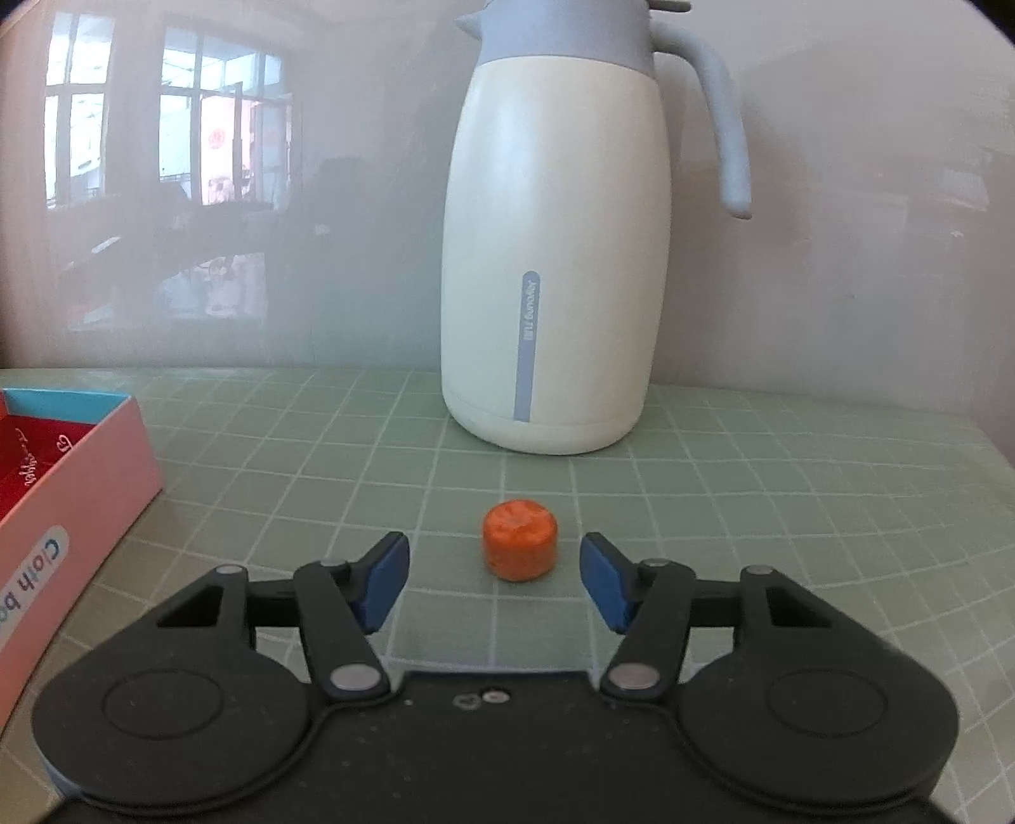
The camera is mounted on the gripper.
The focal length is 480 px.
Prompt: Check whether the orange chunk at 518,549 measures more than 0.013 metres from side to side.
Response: Yes.

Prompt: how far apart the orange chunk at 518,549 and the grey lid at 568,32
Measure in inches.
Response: 9.1 inches.

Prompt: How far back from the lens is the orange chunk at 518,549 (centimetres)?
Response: 17.1 centimetres.

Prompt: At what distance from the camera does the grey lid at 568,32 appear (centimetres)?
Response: 16.1 centimetres.

